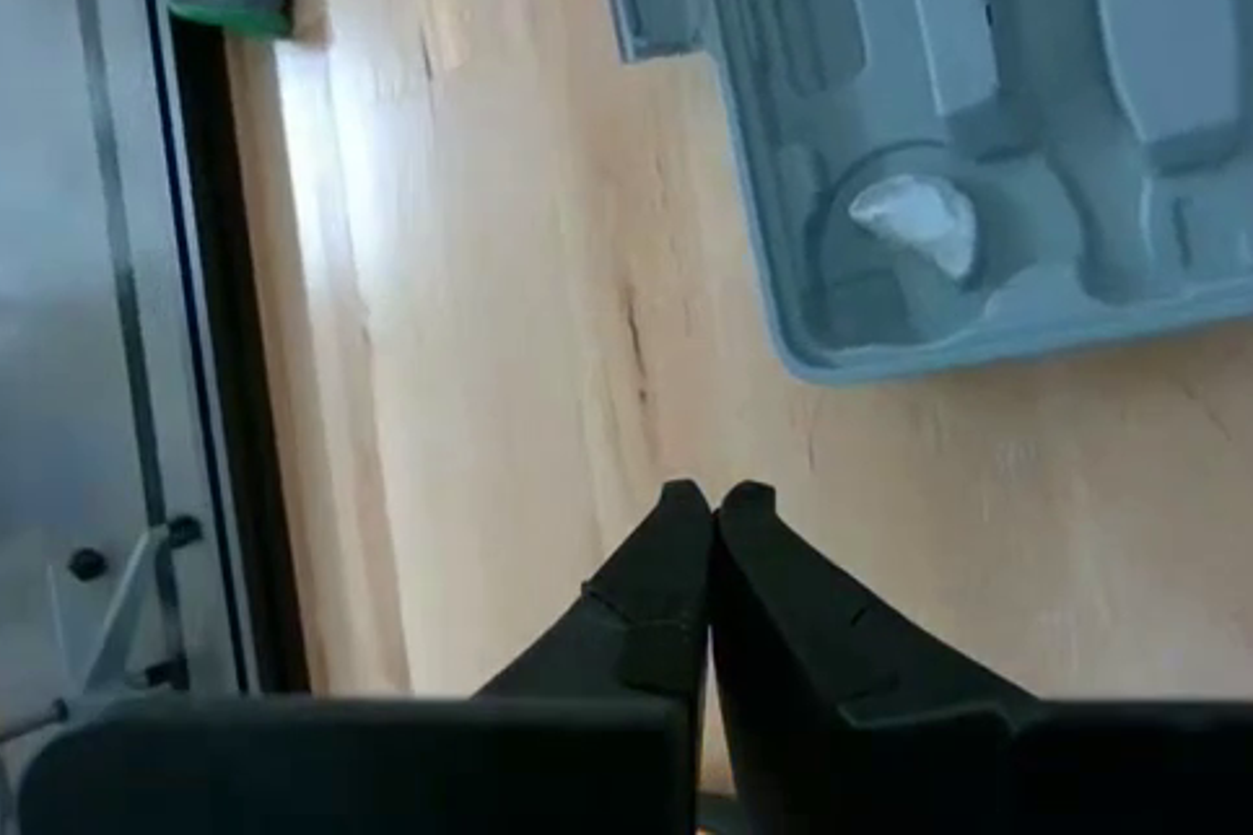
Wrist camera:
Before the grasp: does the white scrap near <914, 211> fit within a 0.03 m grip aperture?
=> yes
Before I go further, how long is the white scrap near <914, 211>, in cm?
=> roughly 2.6 cm
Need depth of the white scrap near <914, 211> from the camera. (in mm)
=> roughly 182 mm
